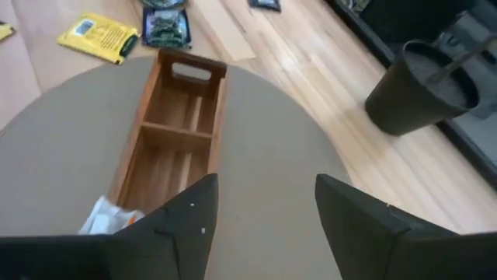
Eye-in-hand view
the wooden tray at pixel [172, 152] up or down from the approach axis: down
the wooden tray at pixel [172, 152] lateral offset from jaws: left: 8.7cm
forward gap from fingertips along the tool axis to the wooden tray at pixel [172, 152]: 14.1cm
